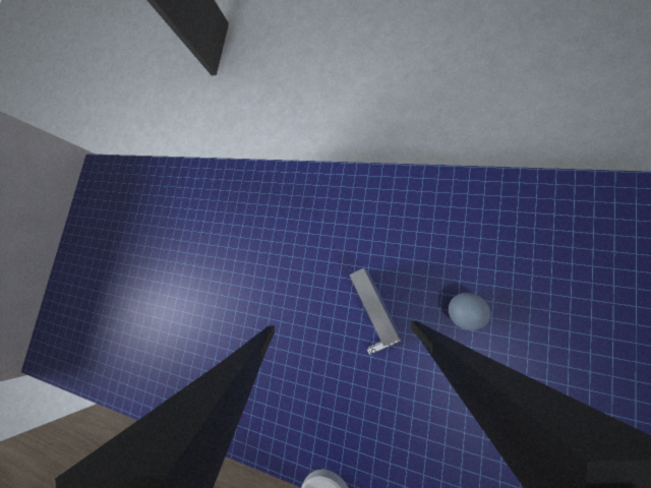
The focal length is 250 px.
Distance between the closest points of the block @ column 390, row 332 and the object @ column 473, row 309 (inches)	3.3
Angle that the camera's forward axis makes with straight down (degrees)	18
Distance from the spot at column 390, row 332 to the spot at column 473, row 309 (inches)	5.0
